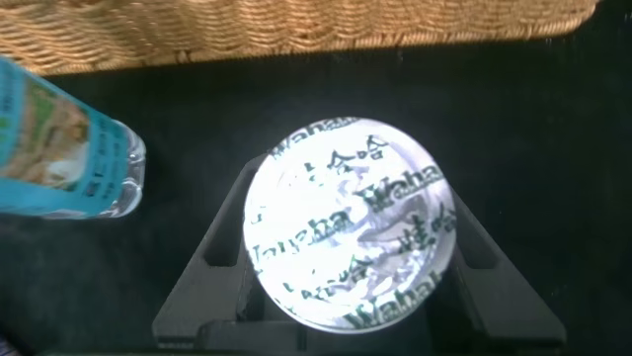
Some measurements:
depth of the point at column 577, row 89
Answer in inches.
7.8
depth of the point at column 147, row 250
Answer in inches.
7.3
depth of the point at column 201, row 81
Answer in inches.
8.1
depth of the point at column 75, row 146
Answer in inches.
5.6
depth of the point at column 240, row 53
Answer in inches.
8.0
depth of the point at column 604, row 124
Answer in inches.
7.6
